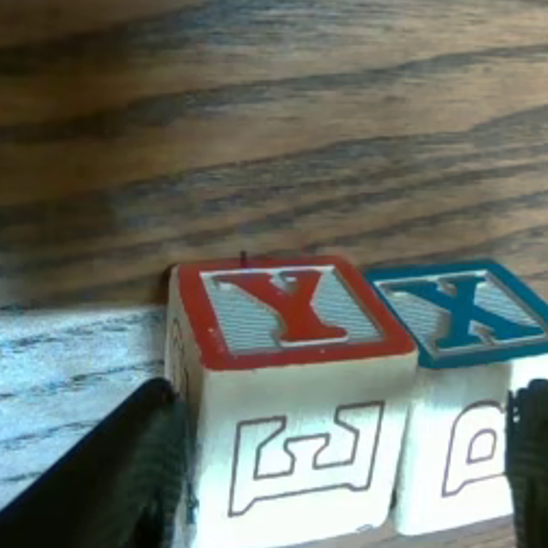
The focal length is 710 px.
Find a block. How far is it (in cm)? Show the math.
Location: (289, 356)
Edge pixels: (192, 410), (410, 394)
Apparent span = √((410 − 192)² + (410 − 394)²) = 219 px
Real span ≈ 2.9 cm
Depth = focal length × real span ÷ apparent span = 710 × 2.9 ÷ 219 = 9.4 cm
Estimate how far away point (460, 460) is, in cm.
10.3
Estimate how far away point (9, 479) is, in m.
0.11
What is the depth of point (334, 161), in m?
0.11
